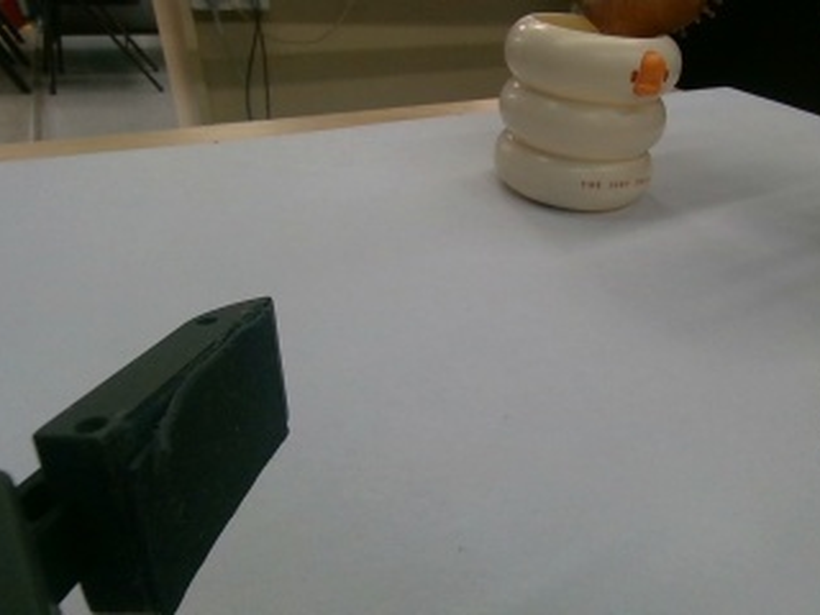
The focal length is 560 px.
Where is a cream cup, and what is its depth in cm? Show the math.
Pixel: (582, 65)
Endpoints: (505, 40), (675, 81)
Apparent size = √((675 − 505)² + (81 − 40)²) = 175 px
Physical size ≈ 9.9 cm
Depth = focal length × physical size ÷ apparent size = 560 × 9.9 ÷ 175 = 31.7 cm
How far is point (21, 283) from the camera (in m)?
0.235
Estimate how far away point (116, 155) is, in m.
0.354
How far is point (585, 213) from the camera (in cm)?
34.5
